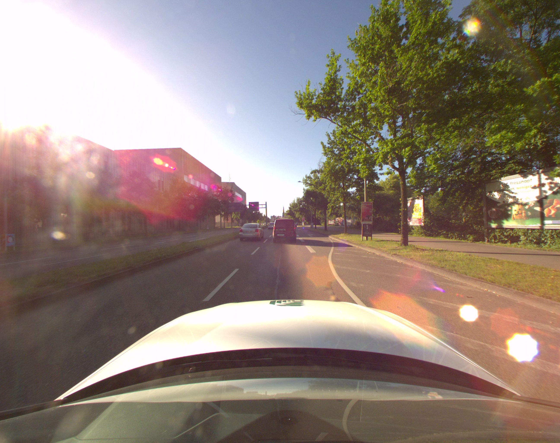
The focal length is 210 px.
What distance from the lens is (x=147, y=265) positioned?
6.97 metres

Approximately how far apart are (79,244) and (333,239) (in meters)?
23.0

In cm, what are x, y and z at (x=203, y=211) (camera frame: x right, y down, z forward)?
(-1856, -205, 4825)

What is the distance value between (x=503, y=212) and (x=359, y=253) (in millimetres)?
9607

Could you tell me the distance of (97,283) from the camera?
510cm

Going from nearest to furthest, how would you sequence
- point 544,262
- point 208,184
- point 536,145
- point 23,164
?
point 544,262
point 536,145
point 23,164
point 208,184

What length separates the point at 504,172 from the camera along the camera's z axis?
484 inches

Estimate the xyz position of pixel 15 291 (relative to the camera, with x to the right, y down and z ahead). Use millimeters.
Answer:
(-5199, 1357, 4052)

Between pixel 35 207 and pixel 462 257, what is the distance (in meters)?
28.8

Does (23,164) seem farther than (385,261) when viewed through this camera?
Yes

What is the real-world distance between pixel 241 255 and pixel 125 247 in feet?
34.8

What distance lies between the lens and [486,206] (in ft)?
42.7

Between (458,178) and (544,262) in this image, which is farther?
(458,178)

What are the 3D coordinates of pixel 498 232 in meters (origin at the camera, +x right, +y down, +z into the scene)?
(12.68, 0.72, 12.38)

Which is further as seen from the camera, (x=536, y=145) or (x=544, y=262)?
(x=536, y=145)

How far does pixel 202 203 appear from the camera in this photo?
160 feet

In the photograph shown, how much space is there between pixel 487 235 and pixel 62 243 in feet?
119

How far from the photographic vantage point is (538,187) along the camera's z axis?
1031cm

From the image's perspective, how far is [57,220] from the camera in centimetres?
2488

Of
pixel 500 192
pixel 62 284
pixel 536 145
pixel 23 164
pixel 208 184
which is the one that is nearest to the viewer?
pixel 62 284

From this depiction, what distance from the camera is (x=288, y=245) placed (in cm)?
1332

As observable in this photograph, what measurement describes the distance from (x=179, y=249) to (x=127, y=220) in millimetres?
33995

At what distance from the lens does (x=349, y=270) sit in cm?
635
